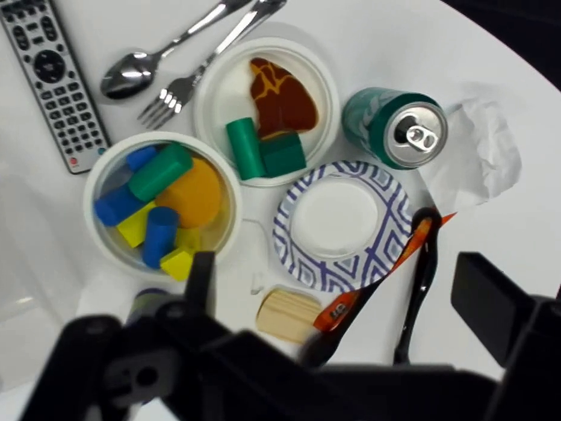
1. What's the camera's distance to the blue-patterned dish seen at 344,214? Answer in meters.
0.504 m
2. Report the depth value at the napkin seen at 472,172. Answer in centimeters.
46.7 cm
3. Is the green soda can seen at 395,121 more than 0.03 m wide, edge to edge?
yes
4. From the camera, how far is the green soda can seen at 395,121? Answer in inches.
14.0 in
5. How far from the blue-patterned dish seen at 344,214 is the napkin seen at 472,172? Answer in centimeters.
14.0 cm
